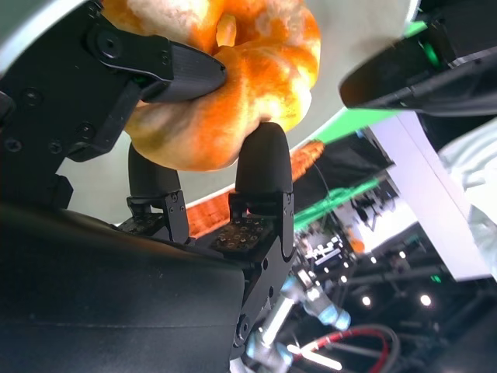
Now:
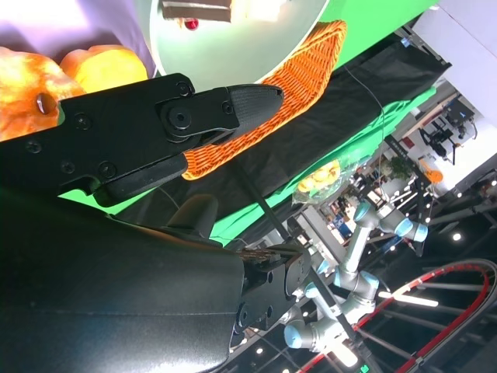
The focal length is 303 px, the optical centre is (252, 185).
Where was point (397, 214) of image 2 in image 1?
[325, 299]
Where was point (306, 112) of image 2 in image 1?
hidden
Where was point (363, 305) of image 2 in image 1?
out of view
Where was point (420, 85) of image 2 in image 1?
[365, 176]
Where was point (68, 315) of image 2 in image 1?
on the gripper
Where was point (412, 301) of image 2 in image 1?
[318, 360]
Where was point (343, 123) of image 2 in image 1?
hidden
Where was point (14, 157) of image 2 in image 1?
on the gripper
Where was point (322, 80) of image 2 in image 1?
hidden
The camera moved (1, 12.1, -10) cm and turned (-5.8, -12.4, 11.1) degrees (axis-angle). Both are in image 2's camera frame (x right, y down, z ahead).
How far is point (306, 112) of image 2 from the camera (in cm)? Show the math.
Same point in image 1: hidden, so can't triangulate
Depth ≈ 105.6 cm
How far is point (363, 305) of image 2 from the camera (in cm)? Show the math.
Same point in image 1: out of view, so can't triangulate
Depth ≈ 162.9 cm
